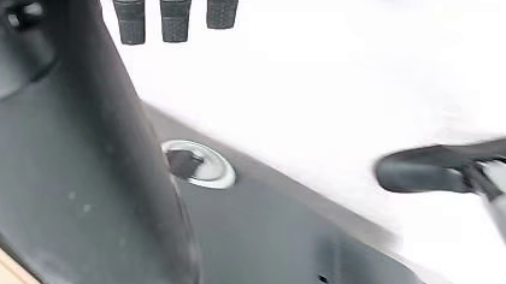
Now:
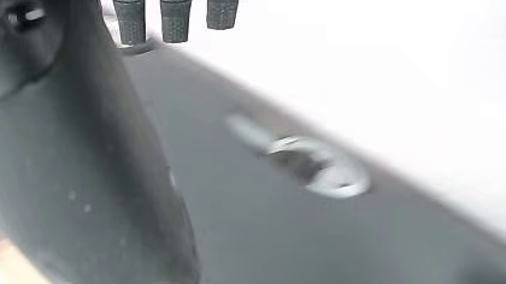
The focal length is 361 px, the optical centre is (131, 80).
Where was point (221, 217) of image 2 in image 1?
hidden
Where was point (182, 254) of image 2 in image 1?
on the gripper
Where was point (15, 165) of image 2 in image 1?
on the gripper
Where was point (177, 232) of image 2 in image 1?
on the gripper
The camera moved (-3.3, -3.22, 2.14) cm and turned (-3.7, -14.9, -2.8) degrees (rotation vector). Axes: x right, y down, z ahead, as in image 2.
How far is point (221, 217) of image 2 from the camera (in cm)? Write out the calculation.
Match in image 1: hidden, so can't triangulate
Depth by eye ~ 43.9 cm
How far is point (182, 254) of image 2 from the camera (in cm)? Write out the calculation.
Match in image 1: it moves with the camera, so can't triangulate
Depth by eye ~ 9.2 cm
